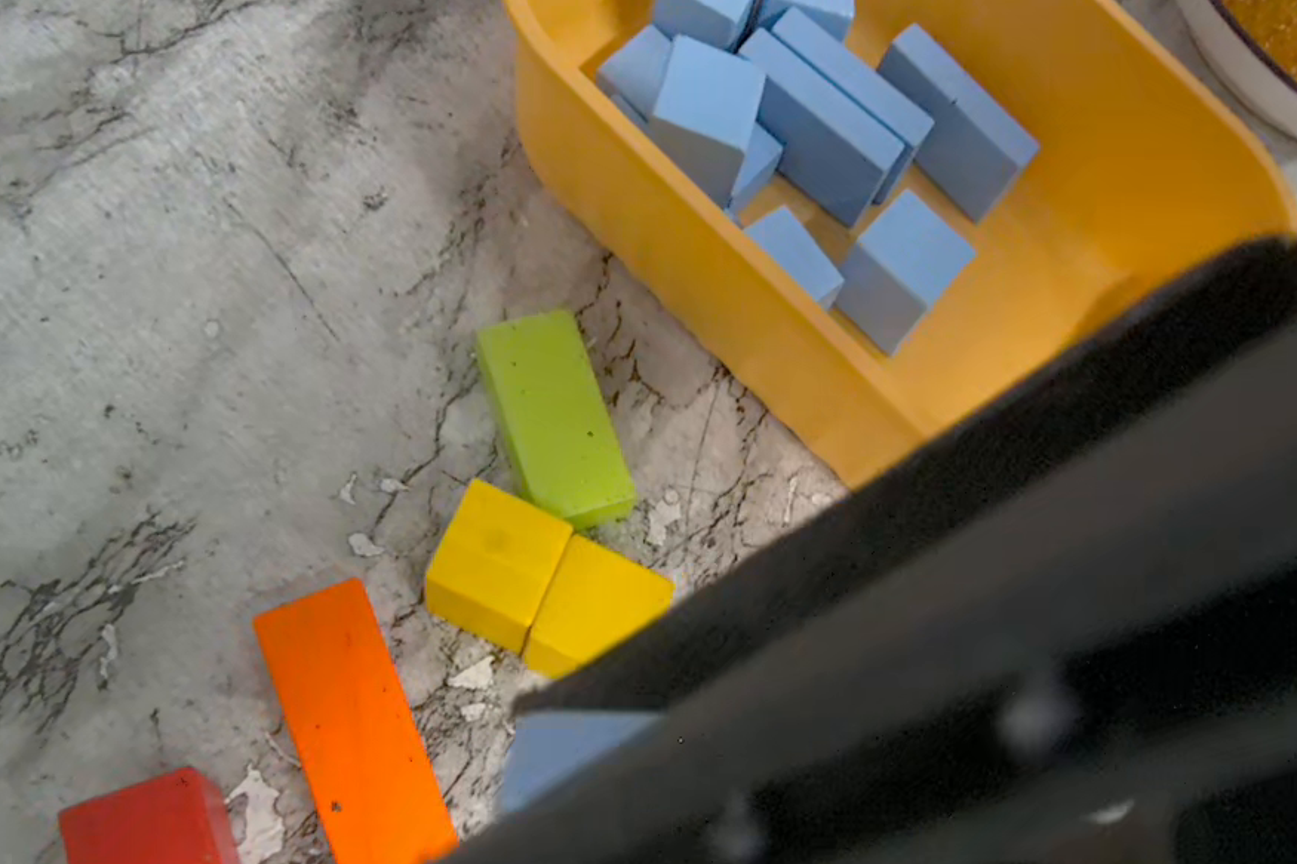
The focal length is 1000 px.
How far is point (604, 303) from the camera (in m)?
0.31
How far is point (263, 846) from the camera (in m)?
0.25
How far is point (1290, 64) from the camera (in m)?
0.38
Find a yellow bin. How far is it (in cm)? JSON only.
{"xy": [1112, 135], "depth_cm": 33.0}
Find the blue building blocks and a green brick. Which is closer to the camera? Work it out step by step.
Blue building blocks: at (817, 104), depth ≈ 31.1 cm
Green brick: at (553, 412), depth ≈ 28.0 cm
Depths: 28.0 < 31.1
Closer to the camera: green brick
